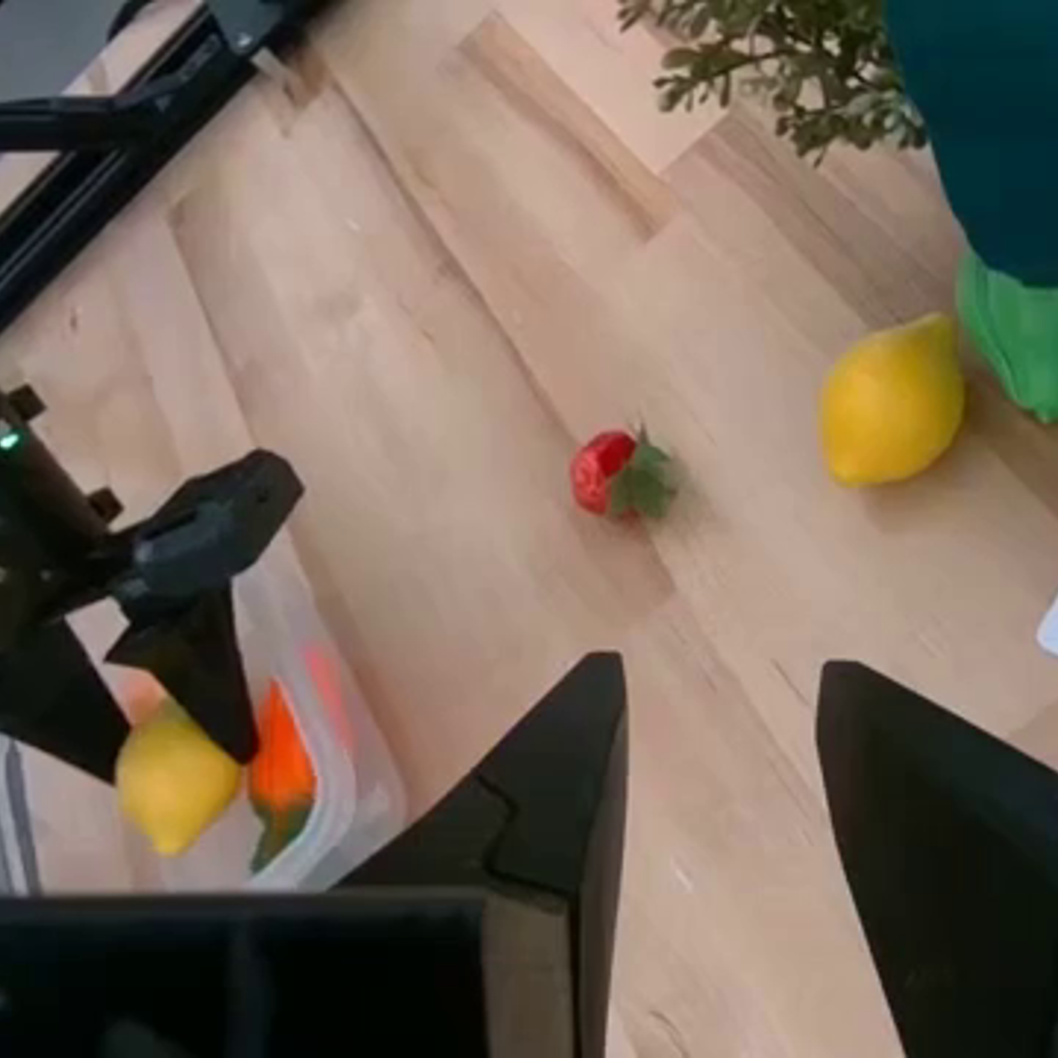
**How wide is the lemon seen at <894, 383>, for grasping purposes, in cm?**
4.4 cm

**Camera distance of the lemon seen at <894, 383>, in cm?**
28.8 cm

